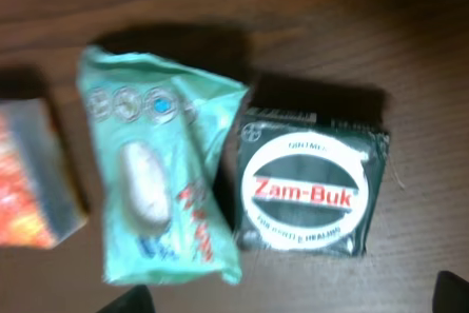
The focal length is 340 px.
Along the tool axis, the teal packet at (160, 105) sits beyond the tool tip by 0.068 m.
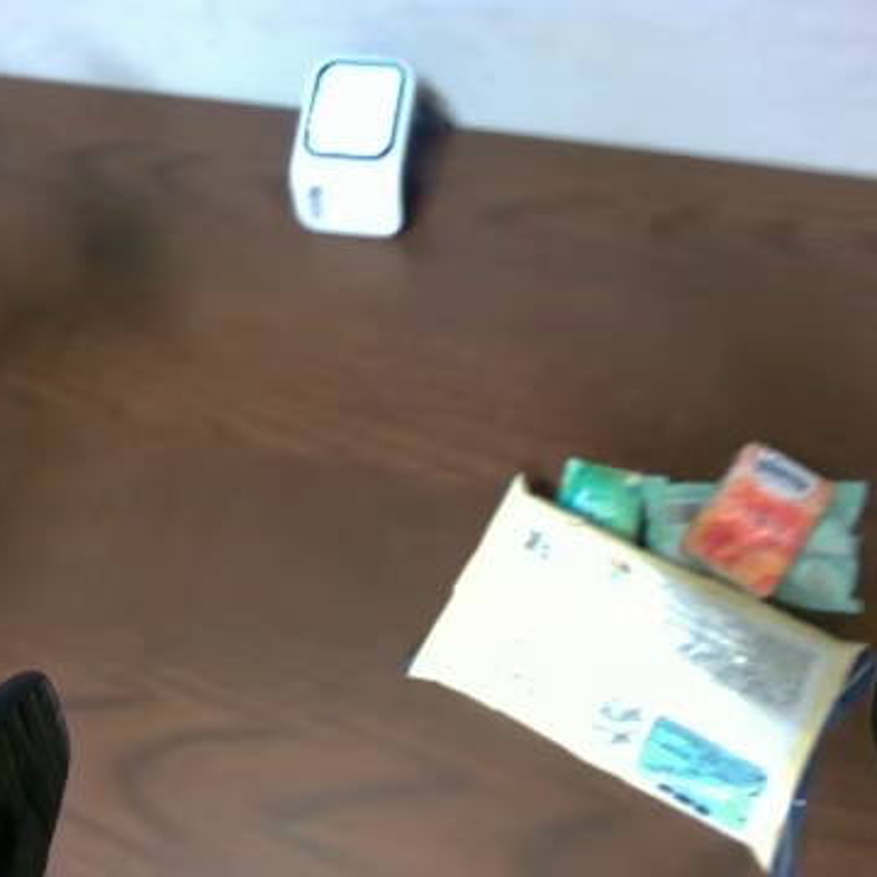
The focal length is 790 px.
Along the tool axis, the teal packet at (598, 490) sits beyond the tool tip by 0.365 m.
